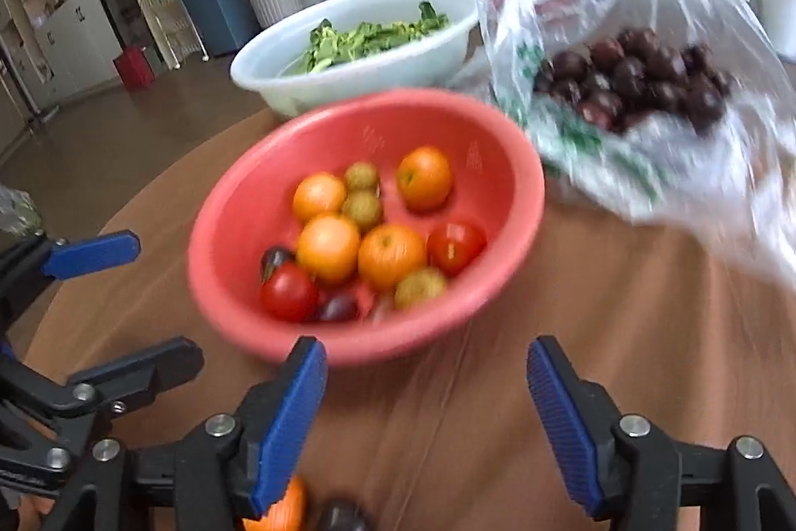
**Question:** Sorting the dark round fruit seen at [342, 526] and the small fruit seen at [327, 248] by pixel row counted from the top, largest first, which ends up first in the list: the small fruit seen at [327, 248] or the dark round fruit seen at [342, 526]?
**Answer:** the dark round fruit

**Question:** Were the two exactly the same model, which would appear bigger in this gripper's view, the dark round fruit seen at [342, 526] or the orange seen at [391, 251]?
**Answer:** the dark round fruit

